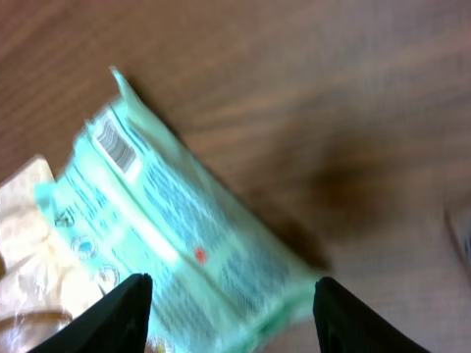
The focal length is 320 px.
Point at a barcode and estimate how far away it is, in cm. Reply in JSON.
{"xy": [121, 151], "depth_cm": 13.3}
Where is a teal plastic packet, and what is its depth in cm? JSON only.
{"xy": [144, 215], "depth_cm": 13.2}
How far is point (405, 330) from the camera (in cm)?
12.7
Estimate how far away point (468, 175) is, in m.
0.11
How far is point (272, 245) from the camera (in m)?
0.13
